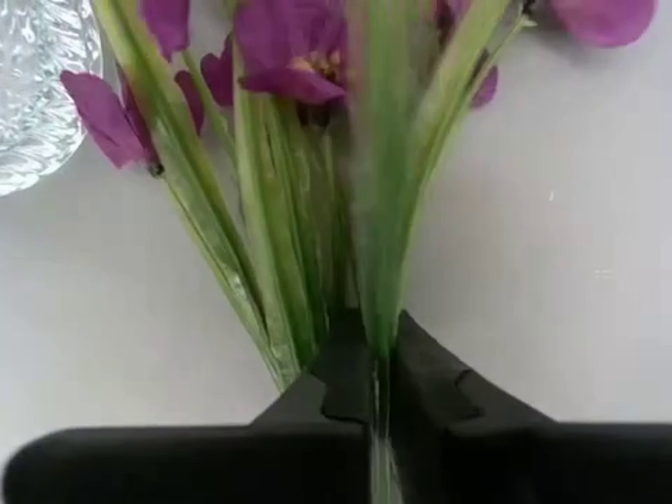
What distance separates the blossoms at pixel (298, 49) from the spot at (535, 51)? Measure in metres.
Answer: 0.052
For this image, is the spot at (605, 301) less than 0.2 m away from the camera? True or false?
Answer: True
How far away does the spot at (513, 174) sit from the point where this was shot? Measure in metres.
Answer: 0.103
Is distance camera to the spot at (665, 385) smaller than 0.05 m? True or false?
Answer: False
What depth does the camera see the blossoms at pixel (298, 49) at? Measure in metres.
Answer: 0.094
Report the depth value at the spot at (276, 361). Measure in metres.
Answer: 0.107
